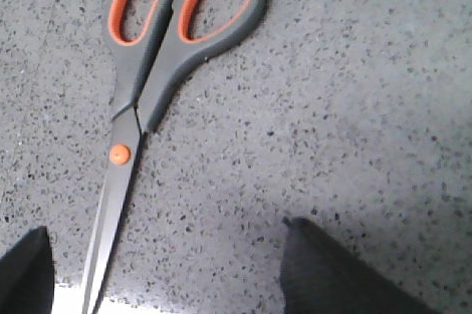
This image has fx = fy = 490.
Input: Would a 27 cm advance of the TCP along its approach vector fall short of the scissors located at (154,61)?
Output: No.
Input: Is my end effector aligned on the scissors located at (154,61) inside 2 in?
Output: Yes.
